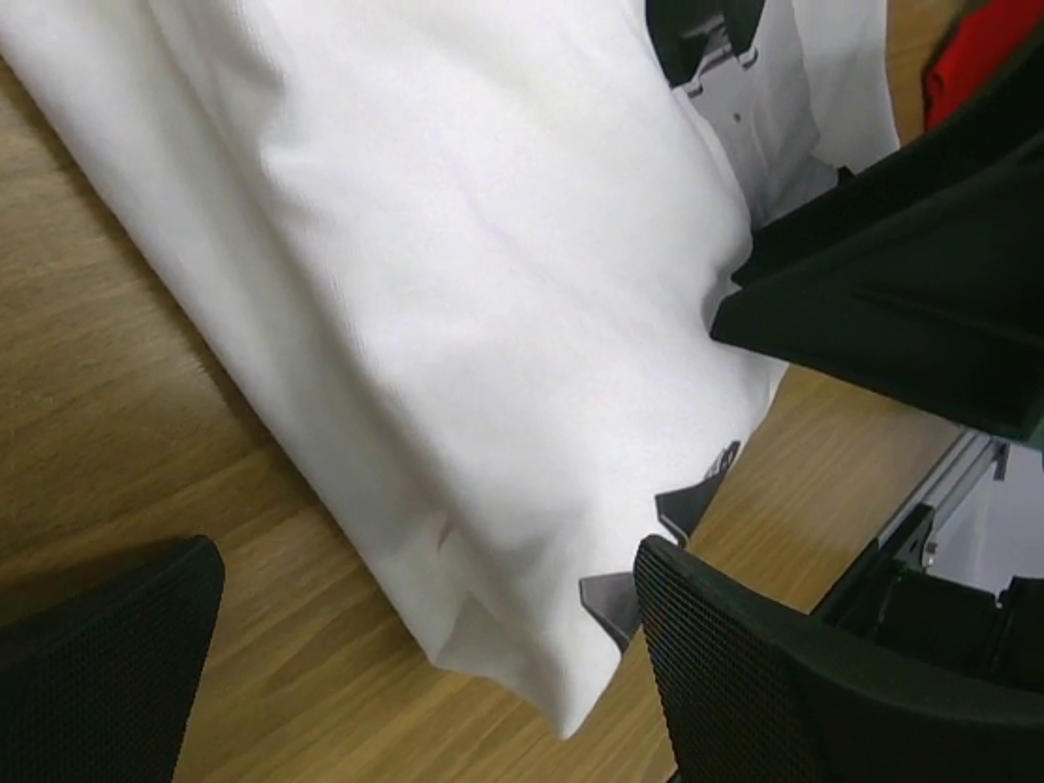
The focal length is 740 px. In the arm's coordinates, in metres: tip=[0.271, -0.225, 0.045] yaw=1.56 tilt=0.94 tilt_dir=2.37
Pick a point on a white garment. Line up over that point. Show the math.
White garment: pixel (468, 333)
Where the gripper would land: (354, 524)
Offset right in the picture: about 0.012 m
Offset up in the picture: about 0.043 m
Picture right, in the arm's axes = (cos(yaw), sin(yaw)) = (cos(1.56), sin(1.56)) = (0.011, 1.000)
Picture up, in the arm's axes = (-sin(yaw), cos(yaw)) = (-1.000, 0.011)
Move = offset right * picture right + offset up * picture up = 0.012 * (0.011, 1.000) + 0.043 * (-1.000, 0.011) = (-0.043, 0.012) m
Goal = tip + move = (0.271, -0.225) + (-0.043, 0.012) = (0.228, -0.213) m
Length of the move = sqrt((-0.043)^2 + 0.012^2) = 0.045 m
Lined up before the move (within 0.02 m)? 0.045 >= 0.02, so no
